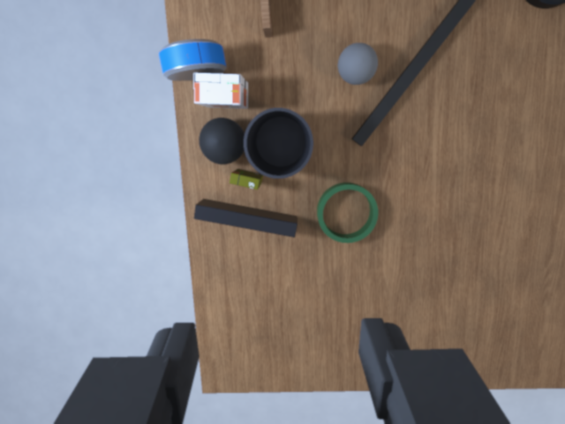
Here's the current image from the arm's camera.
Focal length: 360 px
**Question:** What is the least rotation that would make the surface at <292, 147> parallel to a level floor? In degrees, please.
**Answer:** 0°

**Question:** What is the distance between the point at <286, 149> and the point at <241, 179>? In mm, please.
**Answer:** 93 mm

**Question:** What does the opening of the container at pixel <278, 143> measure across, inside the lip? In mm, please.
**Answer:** 79 mm

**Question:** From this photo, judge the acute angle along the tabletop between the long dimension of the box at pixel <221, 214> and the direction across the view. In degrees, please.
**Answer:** 10°

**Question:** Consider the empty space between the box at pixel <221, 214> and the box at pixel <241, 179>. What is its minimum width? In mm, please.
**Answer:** 40 mm

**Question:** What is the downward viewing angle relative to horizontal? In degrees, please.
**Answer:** 78°

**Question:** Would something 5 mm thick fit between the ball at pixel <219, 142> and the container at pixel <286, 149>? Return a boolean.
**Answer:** true

